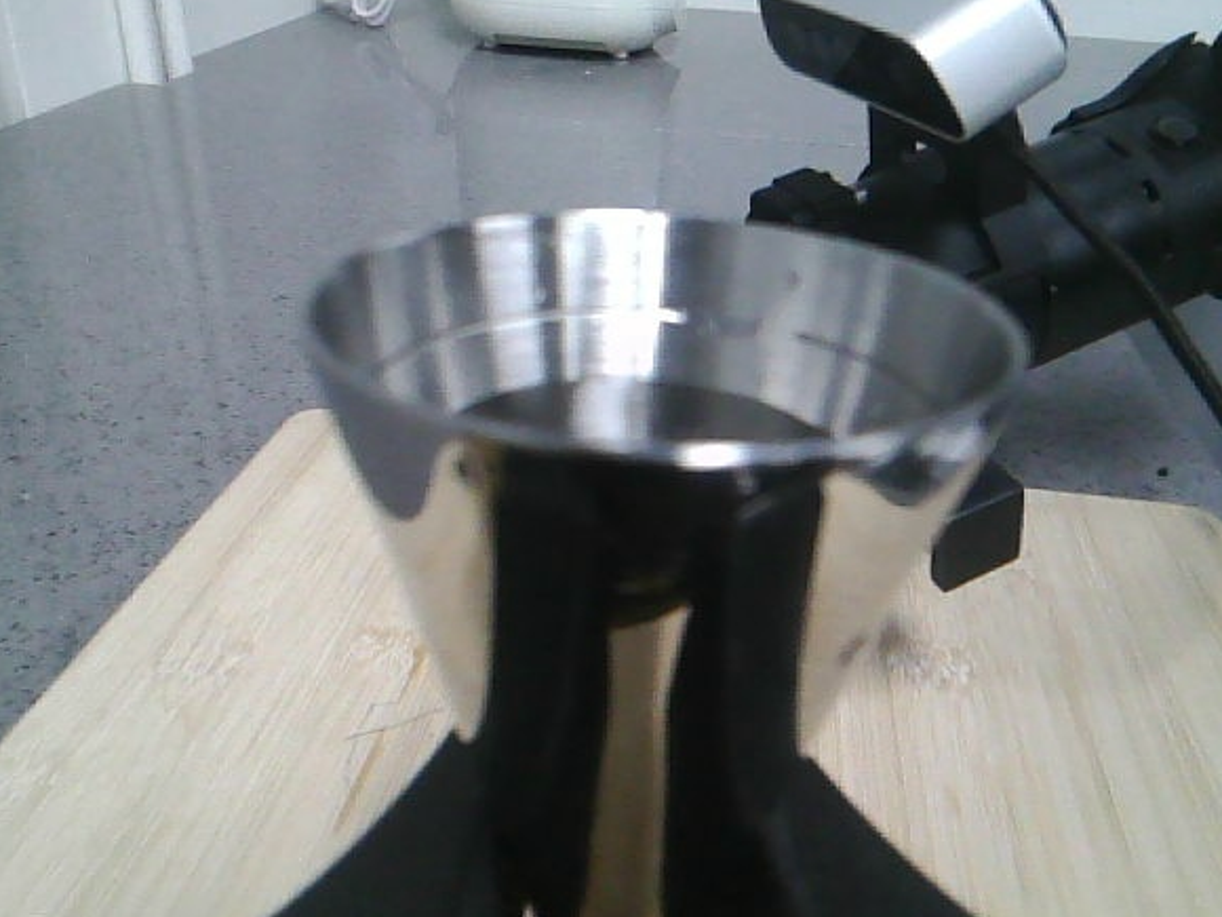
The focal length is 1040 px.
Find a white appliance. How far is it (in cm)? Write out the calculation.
Pixel: (616, 17)
Opposite edges: (460, 18), (679, 18)
Span in the image = 679 − 460 = 219 px
Physical span ≈ 19.5 cm
Distance from the camera = focal length × physical span ÷ span in the image = 1040 × 19.5 ÷ 219 = 92.6 cm
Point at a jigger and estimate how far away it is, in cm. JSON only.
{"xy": [664, 450], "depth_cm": 5.9}
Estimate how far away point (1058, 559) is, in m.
0.276
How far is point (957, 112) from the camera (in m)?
0.214
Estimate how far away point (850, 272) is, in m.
0.108
